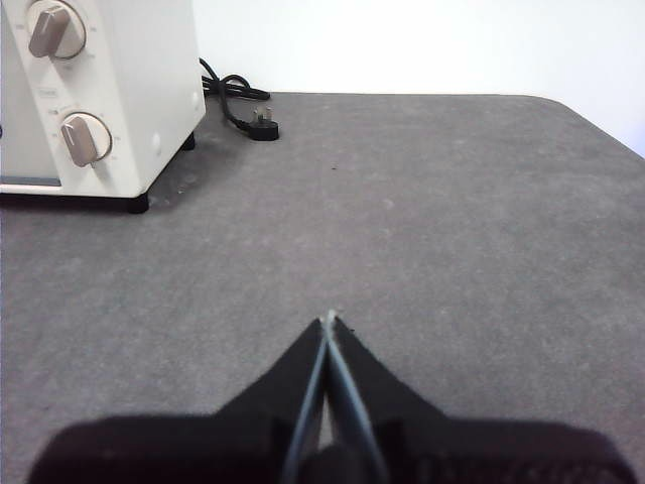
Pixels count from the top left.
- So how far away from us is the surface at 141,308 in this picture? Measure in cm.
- The surface at 141,308 lies at roughly 30.1 cm from the camera.
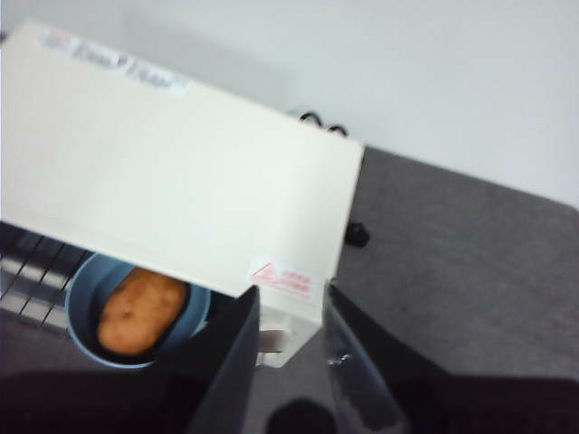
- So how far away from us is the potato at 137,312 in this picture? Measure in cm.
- The potato at 137,312 lies at roughly 35.5 cm from the camera.
